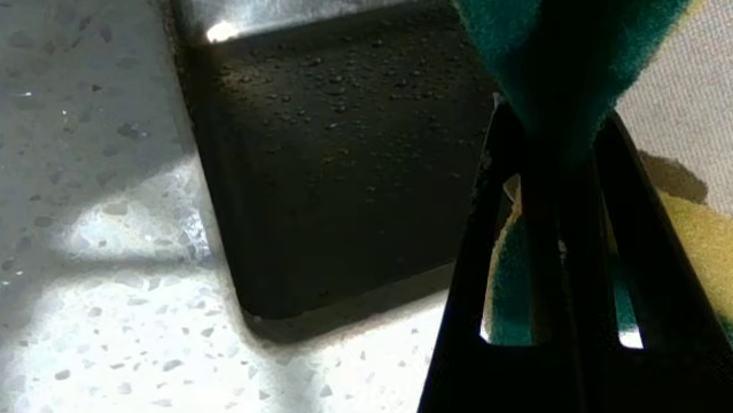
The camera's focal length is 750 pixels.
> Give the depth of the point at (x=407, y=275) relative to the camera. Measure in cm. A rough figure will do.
Around 24 cm.
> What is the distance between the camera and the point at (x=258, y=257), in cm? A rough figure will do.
Roughly 26 cm.
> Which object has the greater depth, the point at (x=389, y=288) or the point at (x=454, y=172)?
The point at (x=454, y=172) is the more distant one.
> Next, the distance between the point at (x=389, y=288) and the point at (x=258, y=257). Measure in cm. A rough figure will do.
Around 5 cm.
